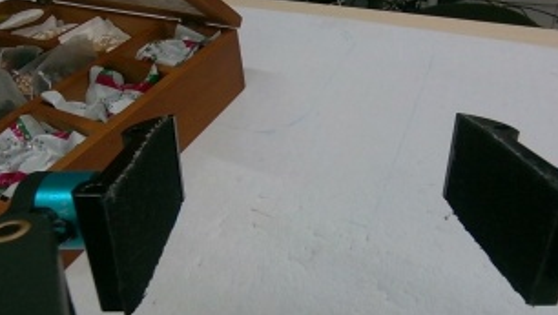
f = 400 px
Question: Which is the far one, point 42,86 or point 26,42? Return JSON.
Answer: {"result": "point 26,42"}

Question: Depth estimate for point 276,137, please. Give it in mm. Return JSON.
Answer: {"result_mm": 274}

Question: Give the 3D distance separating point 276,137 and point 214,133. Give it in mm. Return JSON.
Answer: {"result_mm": 45}

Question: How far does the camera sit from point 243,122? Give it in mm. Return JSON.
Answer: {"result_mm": 290}

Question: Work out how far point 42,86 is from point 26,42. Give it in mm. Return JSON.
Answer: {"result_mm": 74}

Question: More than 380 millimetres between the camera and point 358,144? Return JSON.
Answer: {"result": false}

